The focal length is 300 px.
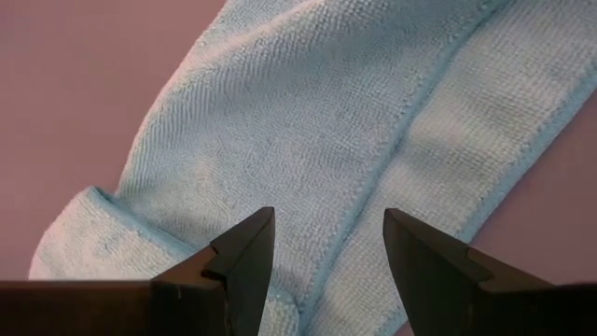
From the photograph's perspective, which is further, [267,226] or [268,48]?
[268,48]

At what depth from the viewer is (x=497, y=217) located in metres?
0.11

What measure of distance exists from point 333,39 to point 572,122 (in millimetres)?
92

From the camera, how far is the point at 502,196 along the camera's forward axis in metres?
0.11

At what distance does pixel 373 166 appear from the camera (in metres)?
0.12

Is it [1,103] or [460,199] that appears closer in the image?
[460,199]

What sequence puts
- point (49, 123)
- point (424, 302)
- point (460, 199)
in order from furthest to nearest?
1. point (49, 123)
2. point (460, 199)
3. point (424, 302)

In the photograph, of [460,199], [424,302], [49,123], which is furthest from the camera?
[49,123]

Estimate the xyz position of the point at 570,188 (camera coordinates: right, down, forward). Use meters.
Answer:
(0.092, 0.006, 0.102)

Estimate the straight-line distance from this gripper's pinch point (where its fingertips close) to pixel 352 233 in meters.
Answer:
0.03

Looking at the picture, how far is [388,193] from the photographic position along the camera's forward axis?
0.405 feet

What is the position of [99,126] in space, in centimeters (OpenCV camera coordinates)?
(-15.2, -3.3, 22.9)

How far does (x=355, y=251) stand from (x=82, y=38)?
28.4 centimetres

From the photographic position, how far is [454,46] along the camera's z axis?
119mm

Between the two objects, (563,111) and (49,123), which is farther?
(49,123)

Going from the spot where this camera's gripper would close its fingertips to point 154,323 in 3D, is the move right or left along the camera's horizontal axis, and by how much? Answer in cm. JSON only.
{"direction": "left", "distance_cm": 2.8}

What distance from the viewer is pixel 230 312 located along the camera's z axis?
59mm

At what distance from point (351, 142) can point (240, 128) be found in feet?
0.19

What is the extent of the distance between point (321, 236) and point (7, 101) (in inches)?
13.54

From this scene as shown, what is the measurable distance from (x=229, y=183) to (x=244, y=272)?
0.10 m

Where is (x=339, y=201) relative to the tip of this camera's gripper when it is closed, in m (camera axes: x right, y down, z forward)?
(0.007, -0.005, 0.020)

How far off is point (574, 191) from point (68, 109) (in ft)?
1.07

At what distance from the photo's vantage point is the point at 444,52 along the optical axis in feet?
0.39

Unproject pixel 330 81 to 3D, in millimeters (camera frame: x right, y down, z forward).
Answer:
(14, -39, 135)

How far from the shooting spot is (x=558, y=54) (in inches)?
4.08

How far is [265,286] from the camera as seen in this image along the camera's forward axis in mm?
88

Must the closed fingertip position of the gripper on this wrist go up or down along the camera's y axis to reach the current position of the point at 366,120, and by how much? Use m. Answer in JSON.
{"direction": "up", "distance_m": 0.039}
